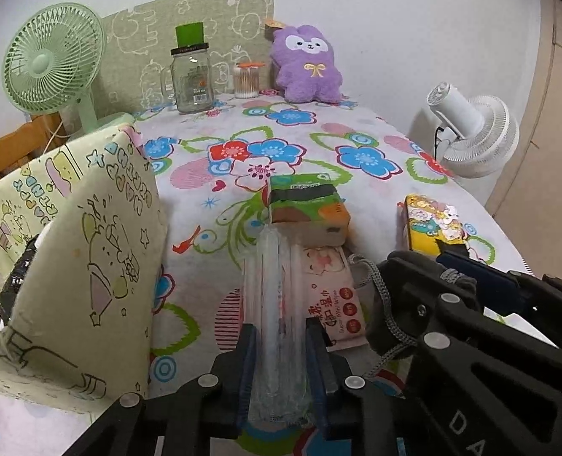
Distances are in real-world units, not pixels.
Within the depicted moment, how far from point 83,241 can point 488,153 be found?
743 mm

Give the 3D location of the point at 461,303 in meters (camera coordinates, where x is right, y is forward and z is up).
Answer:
(0.058, 0.065, -0.022)

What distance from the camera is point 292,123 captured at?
14.91 inches

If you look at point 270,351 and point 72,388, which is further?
point 270,351

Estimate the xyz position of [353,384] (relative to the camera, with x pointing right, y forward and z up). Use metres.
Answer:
(0.023, 0.067, -0.047)

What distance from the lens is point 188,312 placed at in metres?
0.150

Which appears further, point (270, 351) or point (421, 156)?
point (421, 156)

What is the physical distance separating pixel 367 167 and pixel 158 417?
0.961ft

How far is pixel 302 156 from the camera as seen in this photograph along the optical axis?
0.296 metres

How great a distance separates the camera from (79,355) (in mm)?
60

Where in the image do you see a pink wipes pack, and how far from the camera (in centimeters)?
[330,291], 15.1 centimeters

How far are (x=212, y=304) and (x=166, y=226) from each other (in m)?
0.084

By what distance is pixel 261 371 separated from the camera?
10.3cm

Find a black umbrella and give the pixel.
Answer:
(16, 273)

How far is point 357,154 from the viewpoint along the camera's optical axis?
0.307 m

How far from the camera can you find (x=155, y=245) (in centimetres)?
16.2

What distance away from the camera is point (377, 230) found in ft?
0.671

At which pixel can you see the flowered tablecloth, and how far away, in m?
(207, 172), 0.271 m

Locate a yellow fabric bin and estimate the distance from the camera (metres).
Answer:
(77, 245), 0.074 metres

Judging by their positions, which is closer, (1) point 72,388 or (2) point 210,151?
(1) point 72,388

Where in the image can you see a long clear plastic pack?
(275, 273)

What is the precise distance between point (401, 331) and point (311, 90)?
0.480 meters
